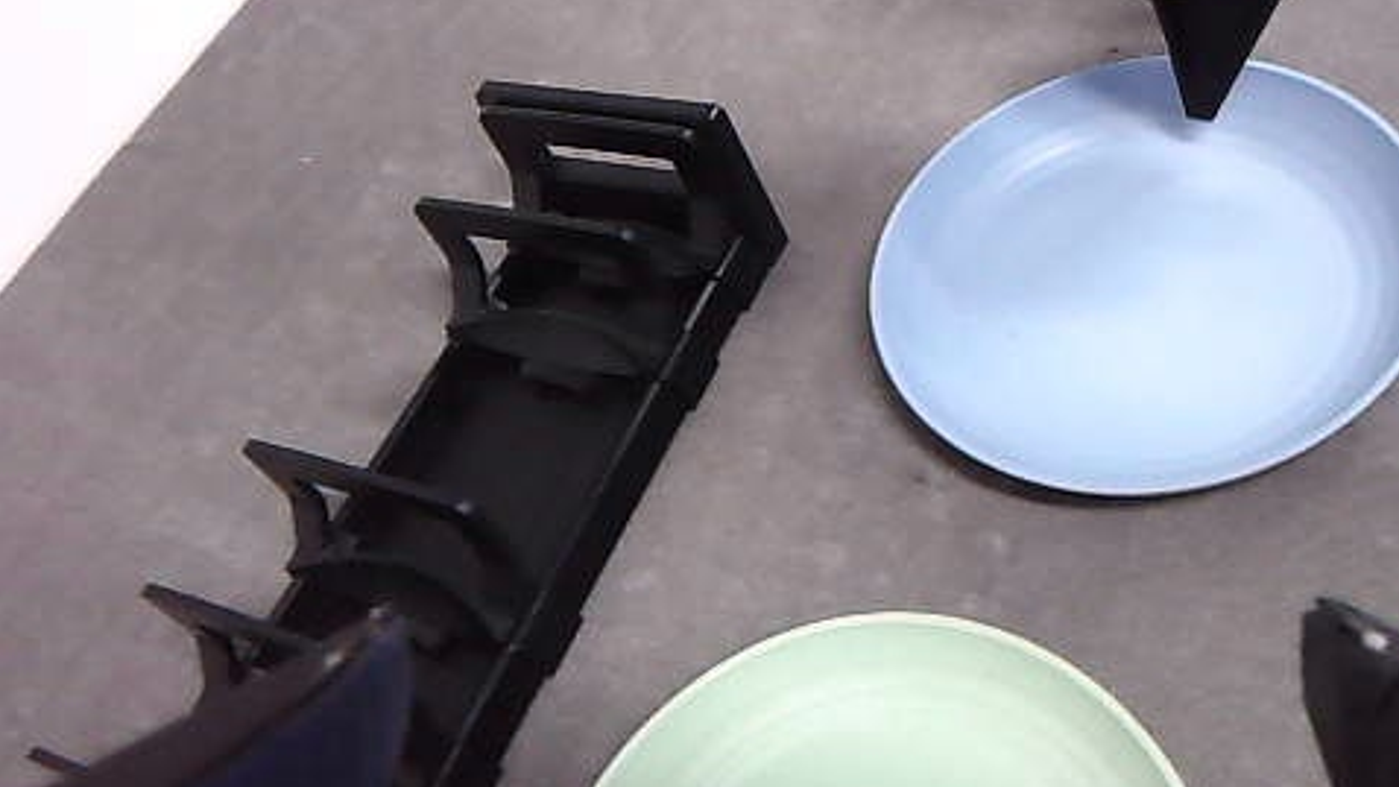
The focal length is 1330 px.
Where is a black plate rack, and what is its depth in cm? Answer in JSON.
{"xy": [639, 235], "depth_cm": 51.3}
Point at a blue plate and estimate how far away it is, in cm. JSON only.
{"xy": [1134, 299], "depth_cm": 49.0}
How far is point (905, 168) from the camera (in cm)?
56.7
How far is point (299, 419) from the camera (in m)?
0.579
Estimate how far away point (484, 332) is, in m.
0.545
